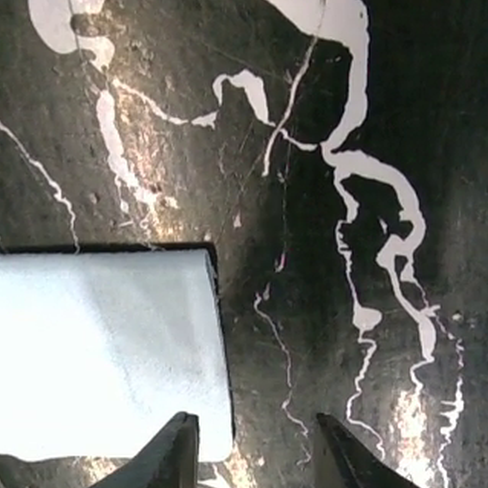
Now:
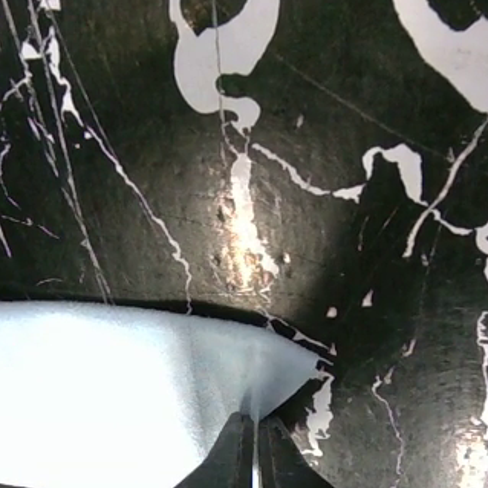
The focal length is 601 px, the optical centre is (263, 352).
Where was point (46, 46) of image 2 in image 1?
out of view
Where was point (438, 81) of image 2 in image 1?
[267, 9]
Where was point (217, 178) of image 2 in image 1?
[85, 116]
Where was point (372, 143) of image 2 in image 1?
[219, 70]
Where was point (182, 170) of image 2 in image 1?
[51, 111]
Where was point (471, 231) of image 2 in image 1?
[317, 146]
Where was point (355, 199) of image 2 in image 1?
[212, 125]
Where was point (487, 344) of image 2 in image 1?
[347, 252]
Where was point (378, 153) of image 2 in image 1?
[225, 80]
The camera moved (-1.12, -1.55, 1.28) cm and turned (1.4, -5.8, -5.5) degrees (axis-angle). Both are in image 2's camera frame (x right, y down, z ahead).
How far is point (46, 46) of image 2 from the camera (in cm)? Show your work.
In image 1: out of view, so can't triangulate
Depth by eye ≈ 11.3 cm
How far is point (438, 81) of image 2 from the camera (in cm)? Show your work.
In image 1: (267, 9)
Lens distortion: small
Without the rotation = (267, 9) rotated by (-1.4, 5.8, 5.5) degrees = (360, 30)
Disparity in x = 360 - 438 = -78 px
Pixels from centre = 360 - 263 = 97 px
Depth = (focal length * move right - pixels from centre * move ahead) / disparity = (601 * (-1.12) - 97 * 1.28) / (-78) = (-673.12 - 124.16) / (-78) = -797.28 / (-78) = 10.2 cm
